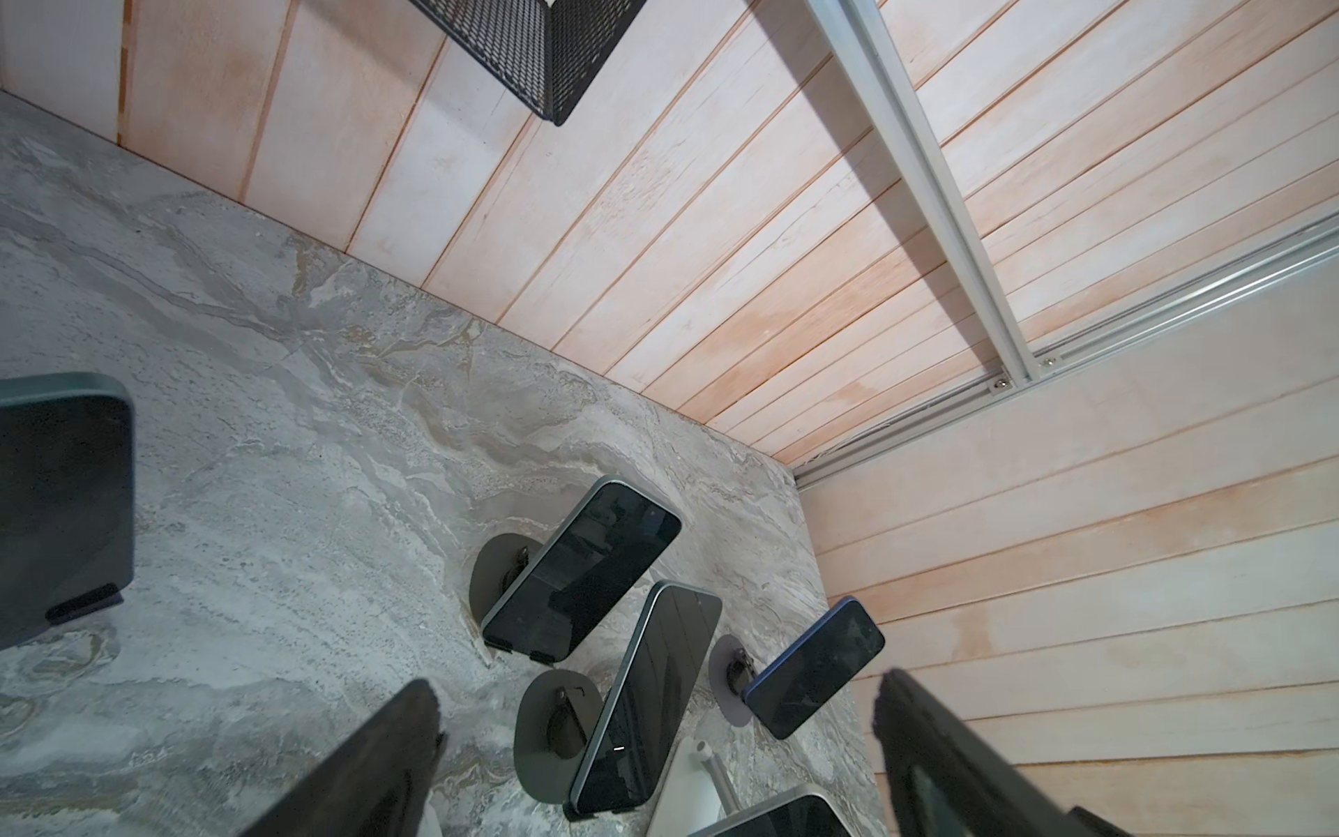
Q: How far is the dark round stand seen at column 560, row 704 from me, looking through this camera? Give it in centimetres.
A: The range from the camera to the dark round stand seen at column 560, row 704 is 36.3 centimetres.
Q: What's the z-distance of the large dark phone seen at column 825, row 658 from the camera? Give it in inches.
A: The camera sees the large dark phone seen at column 825, row 658 at a depth of 18.3 inches.
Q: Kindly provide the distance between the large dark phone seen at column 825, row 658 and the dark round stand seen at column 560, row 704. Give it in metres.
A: From the large dark phone seen at column 825, row 658 to the dark round stand seen at column 560, row 704 it is 0.264 metres.
